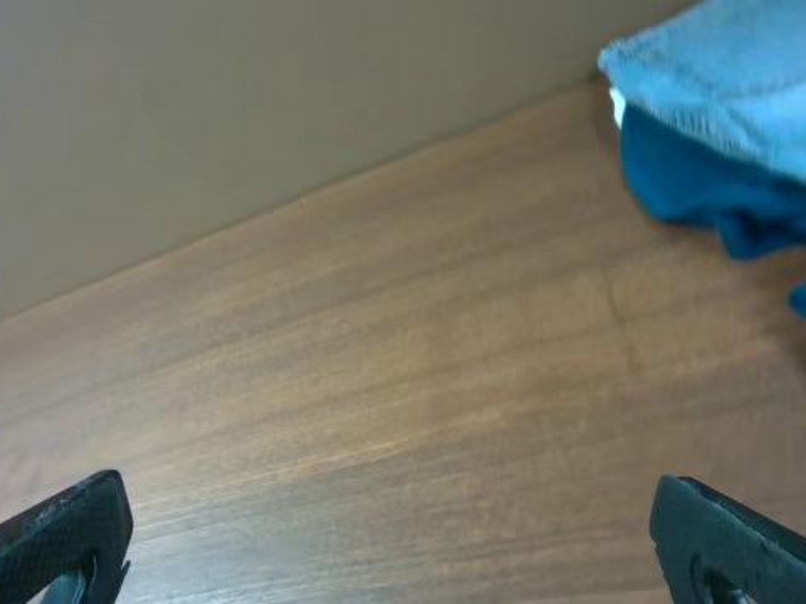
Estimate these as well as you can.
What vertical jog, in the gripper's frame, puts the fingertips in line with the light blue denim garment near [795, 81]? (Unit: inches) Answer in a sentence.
You'd move 2.2 inches up.

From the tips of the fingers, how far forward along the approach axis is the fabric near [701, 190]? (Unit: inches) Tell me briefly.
10.4 inches or so.

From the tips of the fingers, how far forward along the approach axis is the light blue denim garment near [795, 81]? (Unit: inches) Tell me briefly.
12.0 inches or so.

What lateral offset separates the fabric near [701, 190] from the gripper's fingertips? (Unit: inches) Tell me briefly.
Probably 7.2 inches right.

